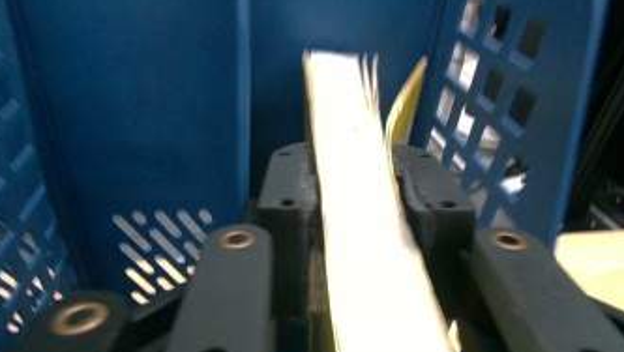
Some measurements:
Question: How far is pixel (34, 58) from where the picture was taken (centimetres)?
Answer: 16.0 cm.

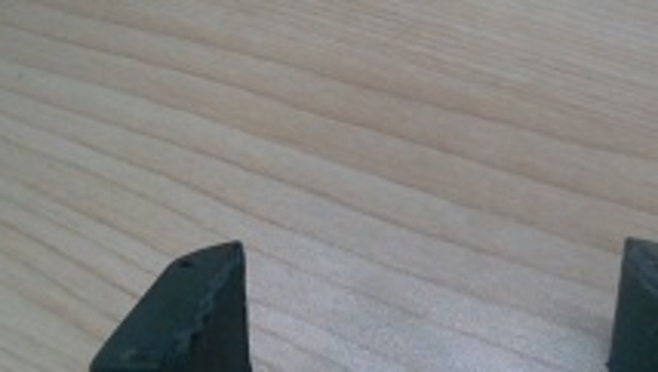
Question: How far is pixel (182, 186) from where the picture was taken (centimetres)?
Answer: 14.8 cm.

